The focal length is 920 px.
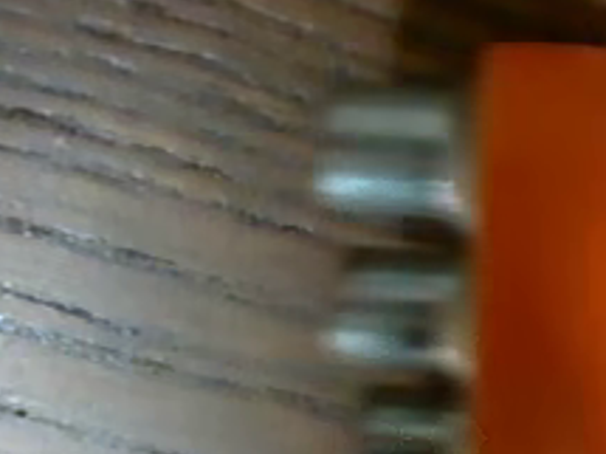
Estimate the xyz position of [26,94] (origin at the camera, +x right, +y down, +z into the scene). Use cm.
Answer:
(-2.0, -1.0, 7.4)

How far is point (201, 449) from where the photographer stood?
0.09m

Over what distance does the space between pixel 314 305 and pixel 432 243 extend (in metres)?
0.01

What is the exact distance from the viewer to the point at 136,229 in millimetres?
78

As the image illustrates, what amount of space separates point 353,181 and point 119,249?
0.02 meters

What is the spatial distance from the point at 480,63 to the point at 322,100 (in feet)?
0.04

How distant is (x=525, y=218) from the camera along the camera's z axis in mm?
63

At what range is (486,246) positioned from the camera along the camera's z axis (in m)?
0.07

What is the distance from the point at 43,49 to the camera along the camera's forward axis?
0.07 meters

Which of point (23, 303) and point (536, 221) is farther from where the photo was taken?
point (23, 303)

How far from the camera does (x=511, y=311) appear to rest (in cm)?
6.5

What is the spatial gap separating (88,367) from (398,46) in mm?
42

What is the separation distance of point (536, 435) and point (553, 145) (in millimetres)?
23

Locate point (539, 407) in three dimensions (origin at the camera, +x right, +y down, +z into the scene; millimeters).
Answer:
(18, 14, 67)

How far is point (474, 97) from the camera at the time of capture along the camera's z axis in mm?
64

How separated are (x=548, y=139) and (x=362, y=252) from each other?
19 millimetres

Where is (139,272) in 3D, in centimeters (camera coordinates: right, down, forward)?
(-1.3, 0.4, 8.0)

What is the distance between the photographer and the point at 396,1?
63mm

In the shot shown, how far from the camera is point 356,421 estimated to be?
8.3cm
